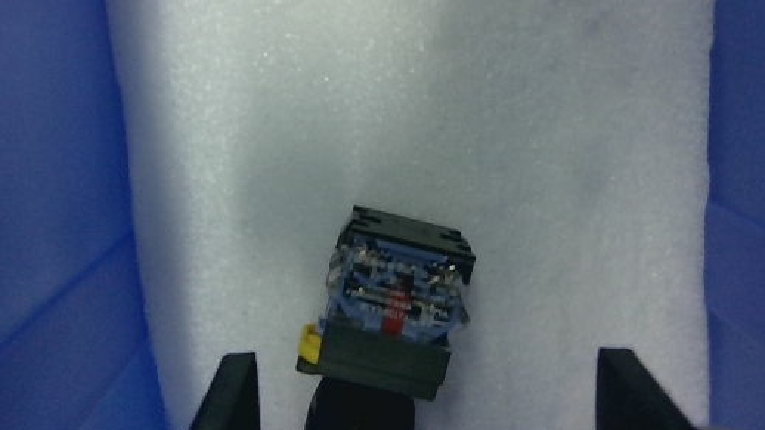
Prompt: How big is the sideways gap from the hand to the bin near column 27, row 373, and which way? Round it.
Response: Approximately 3 inches left.

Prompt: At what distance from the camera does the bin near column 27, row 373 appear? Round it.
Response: Somewhere near 6 inches.

